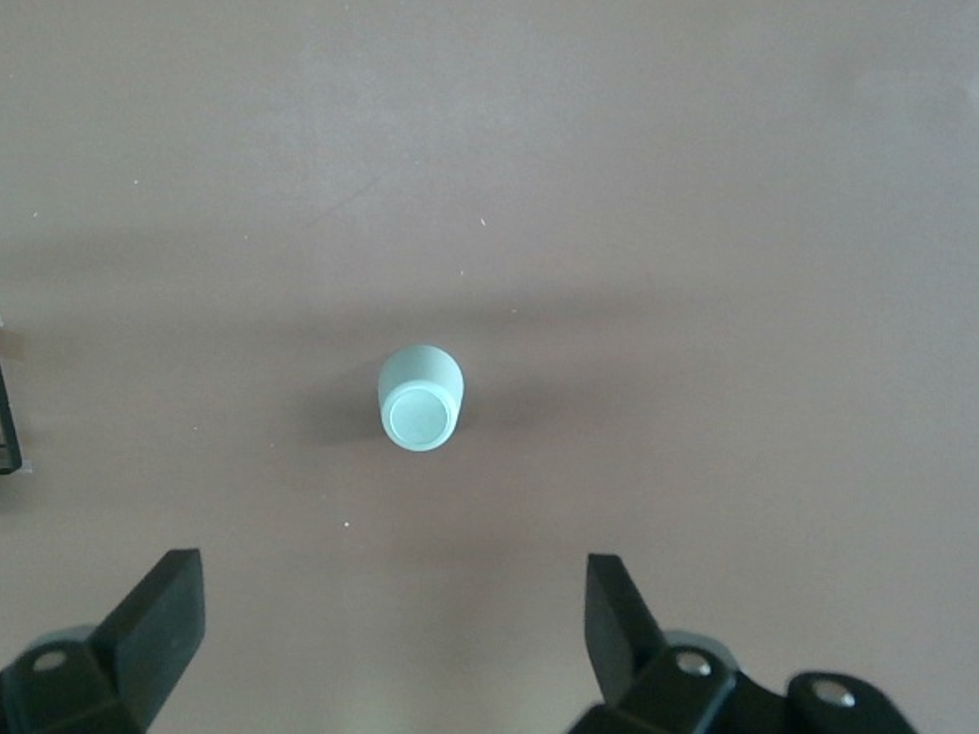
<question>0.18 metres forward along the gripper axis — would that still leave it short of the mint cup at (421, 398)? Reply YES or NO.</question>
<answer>YES.</answer>
